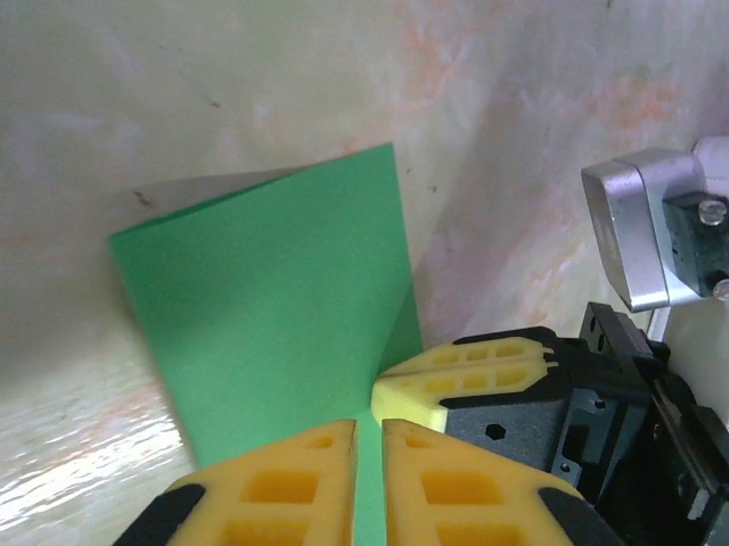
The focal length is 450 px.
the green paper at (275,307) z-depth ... 137mm
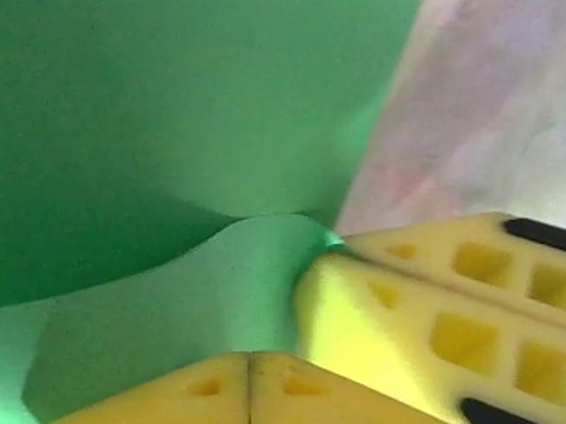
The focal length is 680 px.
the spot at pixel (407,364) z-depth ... 106mm
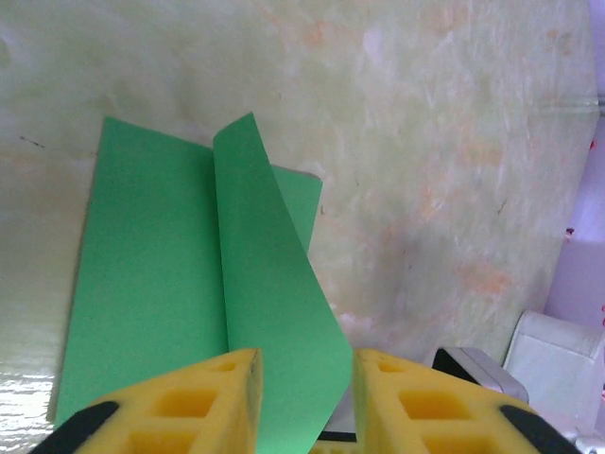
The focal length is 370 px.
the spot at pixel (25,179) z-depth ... 99mm
